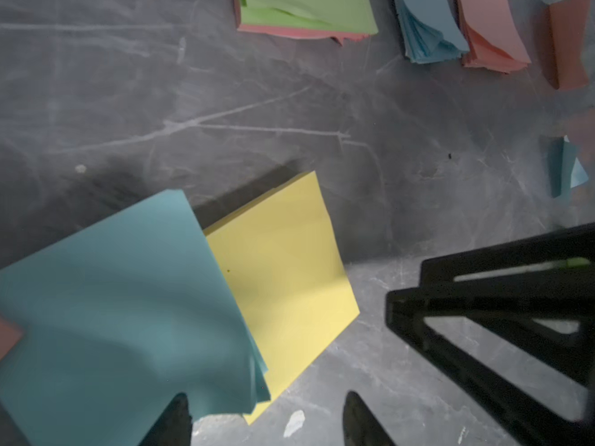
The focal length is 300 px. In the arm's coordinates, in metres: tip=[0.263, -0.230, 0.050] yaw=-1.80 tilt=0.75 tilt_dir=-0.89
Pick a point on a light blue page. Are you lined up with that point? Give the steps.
Light blue page: at (120, 301)
Spot straight below the gripper: (250, 390)
Offset right in the image ~ -0.042 m
Offset up in the image ~ 0.031 m
Image right, in the arm's axes = (cos(yaw), sin(yaw)) = (cos(-1.80), sin(-1.80)) = (-0.227, -0.974)
Image up, in the arm's axes = (-sin(yaw), cos(yaw)) = (0.974, -0.227)
Move = offset right * image right + offset up * image up = -0.042 * (-0.227, -0.974) + 0.031 * (0.974, -0.227) = (0.040, 0.034) m
New position = tip + move = (0.263, -0.230) + (0.040, 0.034) = (0.303, -0.196) m
Length of the move = sqrt(0.040**2 + 0.034**2) = 0.052 m
Lined up (within 0.02 m)? 0.052 >= 0.02, so no
